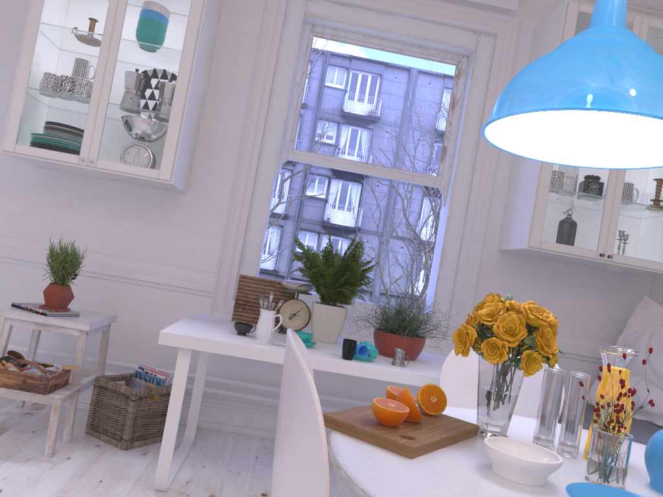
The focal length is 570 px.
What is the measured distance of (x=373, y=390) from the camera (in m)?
3.24

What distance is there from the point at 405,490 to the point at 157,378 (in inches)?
83.8

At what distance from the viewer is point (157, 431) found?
275 cm

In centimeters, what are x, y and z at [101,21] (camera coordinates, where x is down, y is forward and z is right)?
(-110, 278, -111)

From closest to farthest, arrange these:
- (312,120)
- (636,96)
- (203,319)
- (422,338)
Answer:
(636,96)
(422,338)
(203,319)
(312,120)

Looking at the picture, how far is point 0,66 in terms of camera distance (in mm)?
3129

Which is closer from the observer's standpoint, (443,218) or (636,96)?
(636,96)

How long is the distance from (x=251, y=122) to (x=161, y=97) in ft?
1.85

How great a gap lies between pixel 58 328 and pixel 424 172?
7.02ft

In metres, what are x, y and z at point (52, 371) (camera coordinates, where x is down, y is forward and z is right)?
(0.52, 2.43, -1.18)

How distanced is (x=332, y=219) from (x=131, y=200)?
11.8ft

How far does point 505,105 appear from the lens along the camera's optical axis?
1.46 meters

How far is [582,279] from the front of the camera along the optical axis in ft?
11.0

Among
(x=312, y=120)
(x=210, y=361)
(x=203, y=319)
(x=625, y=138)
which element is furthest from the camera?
(x=312, y=120)

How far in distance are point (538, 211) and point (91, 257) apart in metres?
2.38

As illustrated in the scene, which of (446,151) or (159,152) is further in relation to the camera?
(446,151)

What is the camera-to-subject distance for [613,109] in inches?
50.3

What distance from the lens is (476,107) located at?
11.0ft

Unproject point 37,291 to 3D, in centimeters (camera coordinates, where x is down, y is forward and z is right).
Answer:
(23, 311, -160)

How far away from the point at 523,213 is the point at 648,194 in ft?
2.08

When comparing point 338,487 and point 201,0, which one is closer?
point 338,487

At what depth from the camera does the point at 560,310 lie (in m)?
3.33

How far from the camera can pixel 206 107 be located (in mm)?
3205
